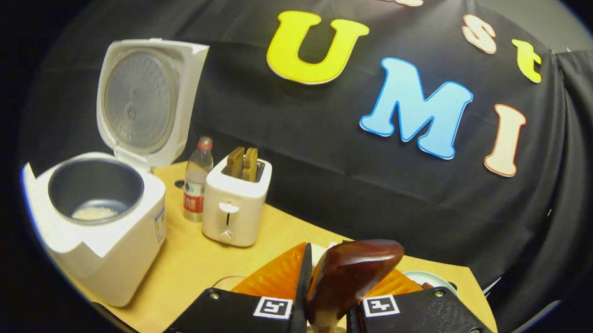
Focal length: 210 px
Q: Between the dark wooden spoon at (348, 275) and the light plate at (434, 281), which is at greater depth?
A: light plate
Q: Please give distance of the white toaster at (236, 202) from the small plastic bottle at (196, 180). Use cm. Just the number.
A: 11.3
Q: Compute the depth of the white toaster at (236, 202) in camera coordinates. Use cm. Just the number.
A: 35.0
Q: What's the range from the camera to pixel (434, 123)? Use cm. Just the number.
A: 52.6
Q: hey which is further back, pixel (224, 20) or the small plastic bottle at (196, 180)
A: pixel (224, 20)
